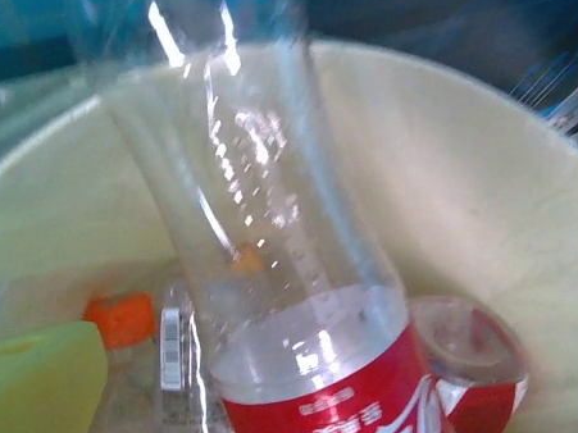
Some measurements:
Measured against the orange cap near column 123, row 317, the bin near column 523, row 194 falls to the right in the image.
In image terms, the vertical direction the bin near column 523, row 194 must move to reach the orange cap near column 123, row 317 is down.
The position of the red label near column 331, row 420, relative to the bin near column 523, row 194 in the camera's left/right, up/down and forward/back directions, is 8.2 cm to the left, 5.1 cm down and 9.6 cm back.
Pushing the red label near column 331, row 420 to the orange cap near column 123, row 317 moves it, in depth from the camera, farther
